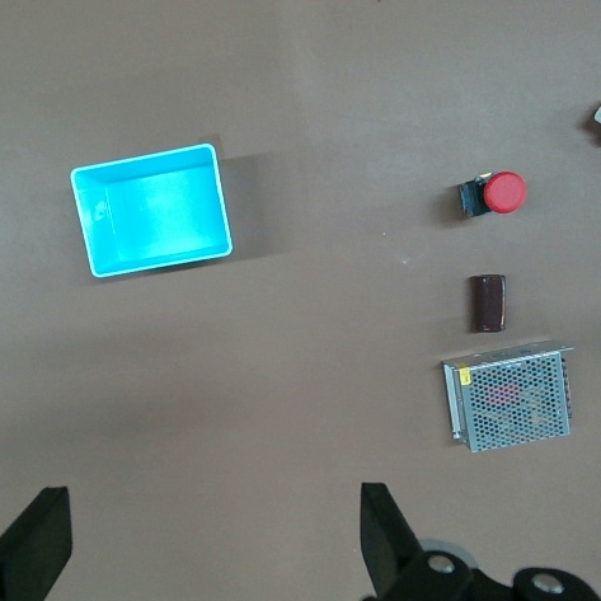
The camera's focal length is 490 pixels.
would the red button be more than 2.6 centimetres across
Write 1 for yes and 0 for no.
1
